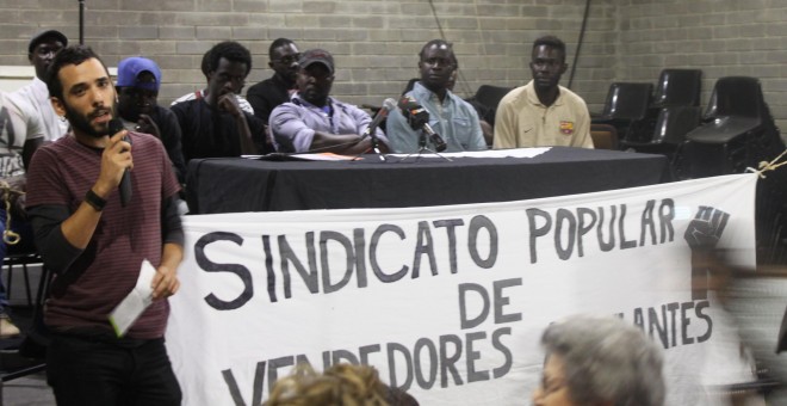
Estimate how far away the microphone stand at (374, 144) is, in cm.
547.7
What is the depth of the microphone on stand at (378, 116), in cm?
544.5
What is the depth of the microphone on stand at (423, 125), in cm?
545.3
